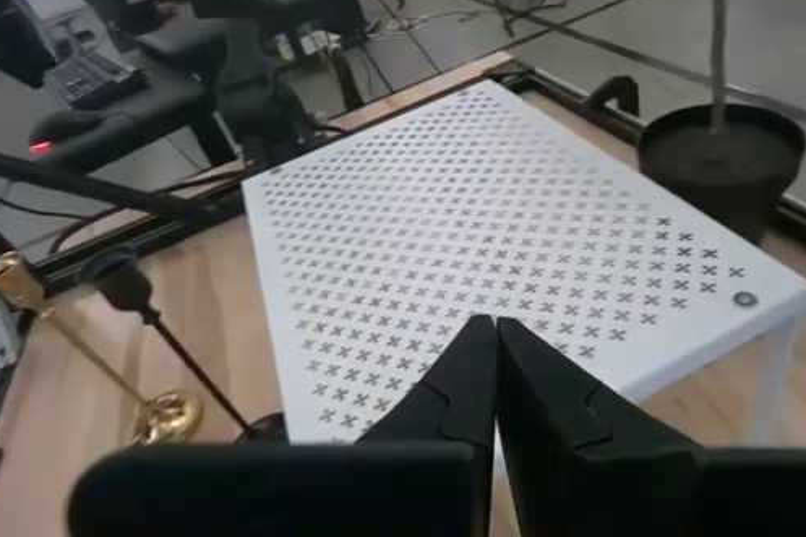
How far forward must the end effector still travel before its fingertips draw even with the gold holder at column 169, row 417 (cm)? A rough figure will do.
27 centimeters
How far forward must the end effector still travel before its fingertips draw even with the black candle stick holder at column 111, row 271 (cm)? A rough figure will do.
16 centimeters
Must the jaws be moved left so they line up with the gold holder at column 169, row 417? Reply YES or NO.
YES
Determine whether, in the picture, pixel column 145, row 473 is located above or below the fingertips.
below
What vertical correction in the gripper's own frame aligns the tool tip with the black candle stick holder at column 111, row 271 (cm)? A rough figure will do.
5 centimeters down
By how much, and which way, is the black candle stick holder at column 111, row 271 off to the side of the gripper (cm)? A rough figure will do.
19 centimeters to the left
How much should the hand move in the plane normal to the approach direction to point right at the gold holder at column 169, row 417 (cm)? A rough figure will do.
25 centimeters to the left, 24 centimeters down
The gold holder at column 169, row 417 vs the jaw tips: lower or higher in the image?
lower
